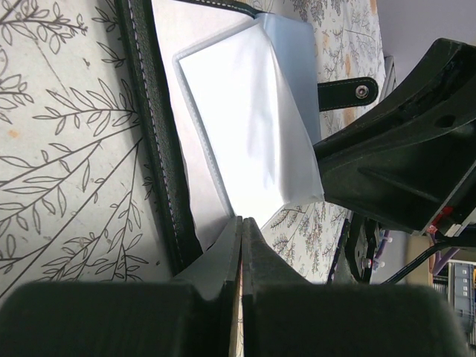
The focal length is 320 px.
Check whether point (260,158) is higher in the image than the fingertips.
yes
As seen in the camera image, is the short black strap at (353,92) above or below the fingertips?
above
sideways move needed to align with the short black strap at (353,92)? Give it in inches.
3.1 inches right
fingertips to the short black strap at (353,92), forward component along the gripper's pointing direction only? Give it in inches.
about 4.5 inches
